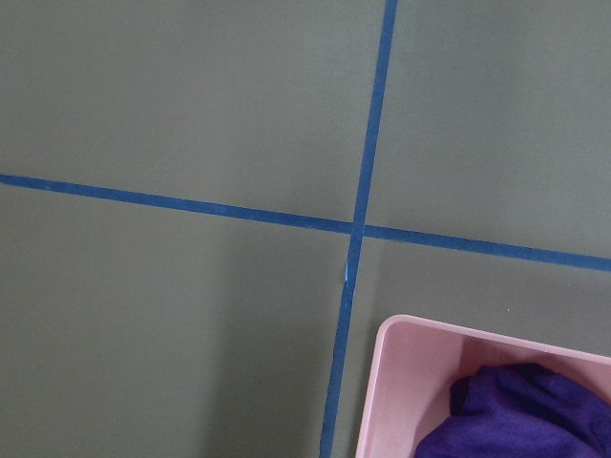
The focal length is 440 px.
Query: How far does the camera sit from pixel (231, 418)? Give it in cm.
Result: 36.8 centimetres
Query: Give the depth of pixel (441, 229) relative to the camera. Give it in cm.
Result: 36.3 centimetres
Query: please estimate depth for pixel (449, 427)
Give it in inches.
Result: 12.2 inches
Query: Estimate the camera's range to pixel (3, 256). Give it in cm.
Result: 40.9 centimetres
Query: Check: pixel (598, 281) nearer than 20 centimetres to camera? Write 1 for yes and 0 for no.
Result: 0
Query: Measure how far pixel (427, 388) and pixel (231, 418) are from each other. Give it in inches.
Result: 6.4 inches
